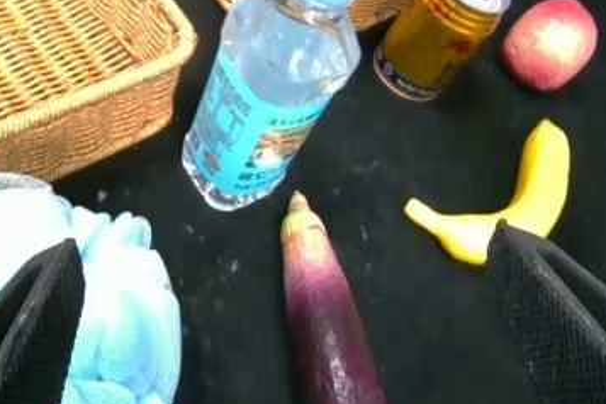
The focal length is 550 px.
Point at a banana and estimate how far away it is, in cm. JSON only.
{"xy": [464, 230], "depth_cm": 37.9}
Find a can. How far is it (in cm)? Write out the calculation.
Pixel: (448, 17)
Endpoints: (412, 3), (472, 54)
Size in pixels = sqrt((472 - 412)^2 + (54 - 3)^2) = 79 px
True size ≈ 6.1 cm
Depth = focal length * true size / size in pixels = 550 * 6.1 / 79 = 42.5 cm
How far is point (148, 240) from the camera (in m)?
0.258
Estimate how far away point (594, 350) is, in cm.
8.6
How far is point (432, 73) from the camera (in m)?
0.429
